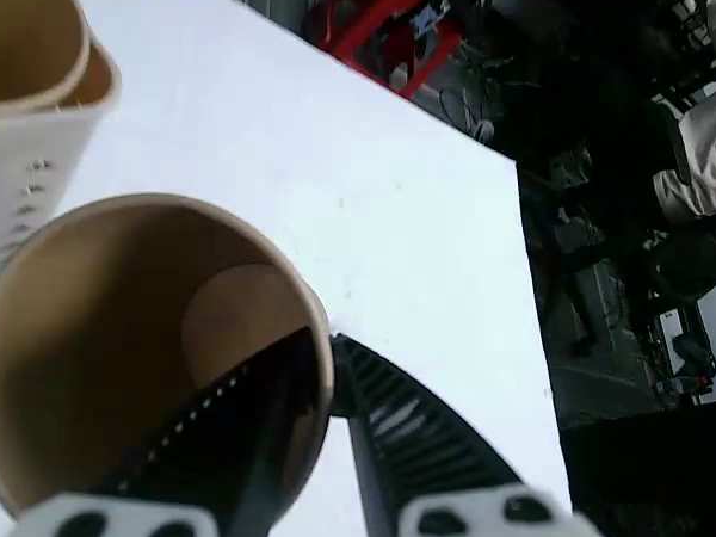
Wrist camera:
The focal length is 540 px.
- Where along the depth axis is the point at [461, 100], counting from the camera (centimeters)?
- 183 centimeters.
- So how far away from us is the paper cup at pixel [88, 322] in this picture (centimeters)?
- 16 centimeters.
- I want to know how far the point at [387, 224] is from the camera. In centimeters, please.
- 45 centimeters.
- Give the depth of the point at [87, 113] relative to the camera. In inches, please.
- 6 inches.
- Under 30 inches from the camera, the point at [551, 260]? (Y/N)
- N.
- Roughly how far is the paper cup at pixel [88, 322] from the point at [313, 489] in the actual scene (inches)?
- 8 inches.
